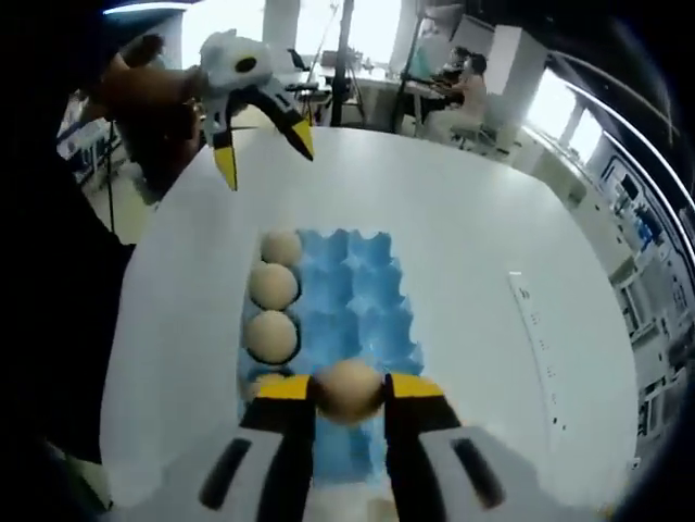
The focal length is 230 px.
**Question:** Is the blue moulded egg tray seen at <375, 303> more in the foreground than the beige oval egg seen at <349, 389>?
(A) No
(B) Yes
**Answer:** (A) No

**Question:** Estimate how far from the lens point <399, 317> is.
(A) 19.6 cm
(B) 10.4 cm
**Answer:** (A) 19.6 cm

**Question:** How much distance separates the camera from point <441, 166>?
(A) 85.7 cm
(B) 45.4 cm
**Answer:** (B) 45.4 cm

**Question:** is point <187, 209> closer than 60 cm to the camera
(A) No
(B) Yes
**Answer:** (B) Yes

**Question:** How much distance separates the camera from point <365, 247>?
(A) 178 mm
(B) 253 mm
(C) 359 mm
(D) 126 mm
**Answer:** (B) 253 mm

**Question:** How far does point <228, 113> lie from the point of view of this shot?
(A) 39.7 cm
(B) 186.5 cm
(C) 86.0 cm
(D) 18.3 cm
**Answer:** (D) 18.3 cm

